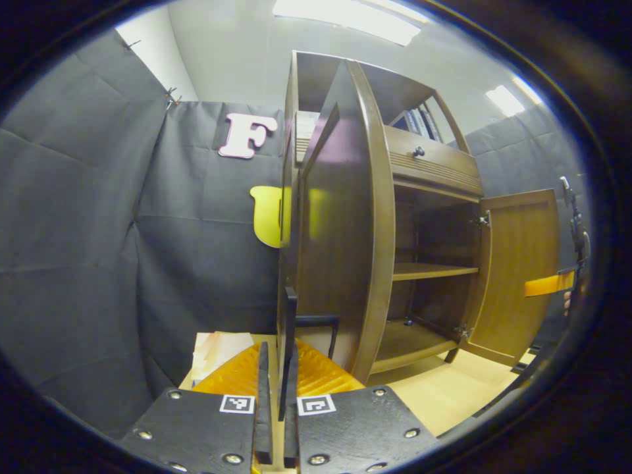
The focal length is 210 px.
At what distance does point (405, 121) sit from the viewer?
2.276ft

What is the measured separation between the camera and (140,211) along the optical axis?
0.70 m

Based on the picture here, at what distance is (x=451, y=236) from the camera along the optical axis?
0.67 metres

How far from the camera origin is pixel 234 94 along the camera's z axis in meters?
1.96

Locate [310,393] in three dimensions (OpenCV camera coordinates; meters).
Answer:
(0.002, 0.076, 0.067)

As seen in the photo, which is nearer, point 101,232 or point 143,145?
point 101,232

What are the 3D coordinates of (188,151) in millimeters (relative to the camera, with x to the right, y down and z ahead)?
(-635, -517, 862)

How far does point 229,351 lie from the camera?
0.45 meters

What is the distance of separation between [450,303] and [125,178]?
1.38 meters

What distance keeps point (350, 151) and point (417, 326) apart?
86.7cm

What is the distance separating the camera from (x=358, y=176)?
0.14 metres

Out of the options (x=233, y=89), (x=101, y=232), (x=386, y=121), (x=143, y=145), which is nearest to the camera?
(x=101, y=232)

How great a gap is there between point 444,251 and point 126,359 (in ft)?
4.29

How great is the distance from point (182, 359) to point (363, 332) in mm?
1035

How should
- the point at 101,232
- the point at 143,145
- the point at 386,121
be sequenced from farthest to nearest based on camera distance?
the point at 386,121 > the point at 143,145 > the point at 101,232

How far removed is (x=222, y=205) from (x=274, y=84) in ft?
7.15

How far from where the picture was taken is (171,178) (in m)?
0.80

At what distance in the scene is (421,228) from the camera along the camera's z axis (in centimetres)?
87.3

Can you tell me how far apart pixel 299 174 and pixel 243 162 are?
0.73 m

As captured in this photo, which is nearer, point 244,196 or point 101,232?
point 101,232

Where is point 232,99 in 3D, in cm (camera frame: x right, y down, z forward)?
(-96.6, -207.9, 203.6)

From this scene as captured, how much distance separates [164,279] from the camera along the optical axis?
2.384 feet
